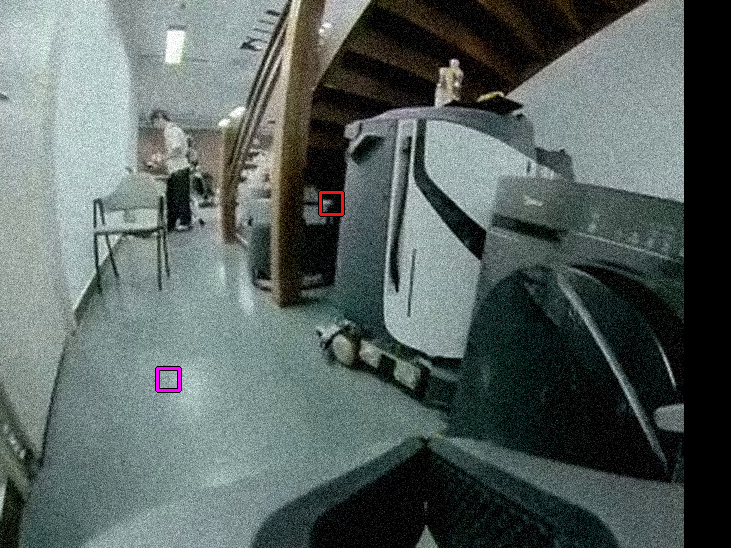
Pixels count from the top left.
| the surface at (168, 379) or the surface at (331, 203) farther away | The surface at (331, 203) |
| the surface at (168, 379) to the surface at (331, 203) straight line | 154 cm |
